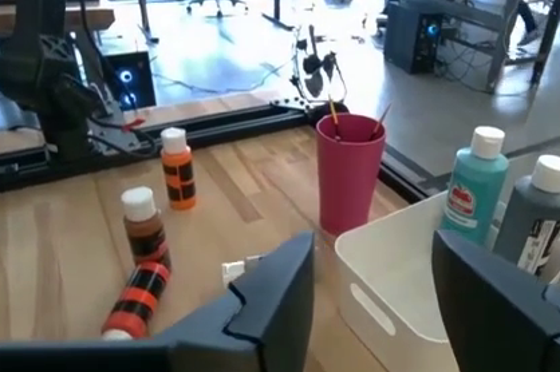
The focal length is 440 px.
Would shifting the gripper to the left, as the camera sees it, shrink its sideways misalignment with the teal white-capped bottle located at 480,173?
no

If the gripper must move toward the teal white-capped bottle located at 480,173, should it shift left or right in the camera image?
right

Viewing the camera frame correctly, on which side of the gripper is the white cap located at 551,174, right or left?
right

